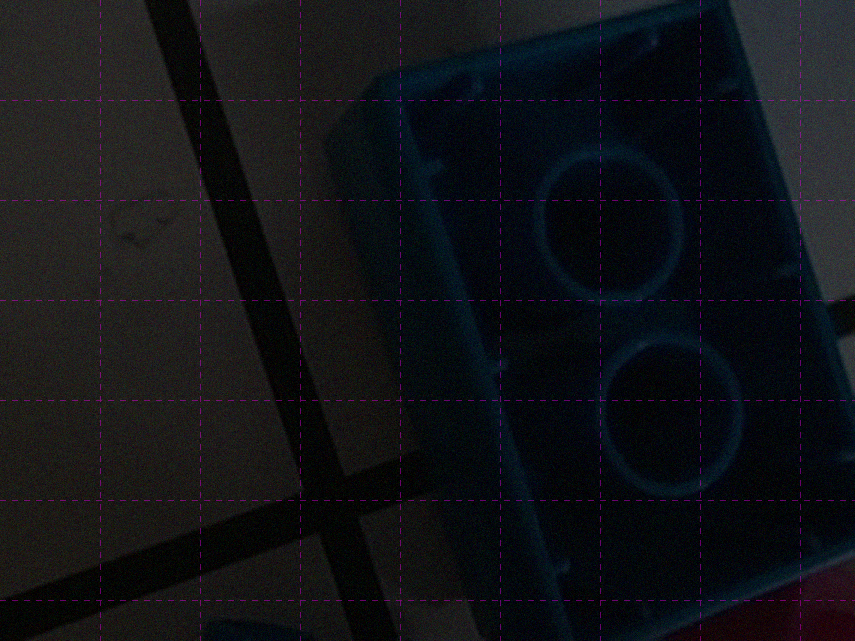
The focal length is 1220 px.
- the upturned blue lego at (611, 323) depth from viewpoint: 10 centimeters
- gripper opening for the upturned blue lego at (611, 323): 4 centimeters
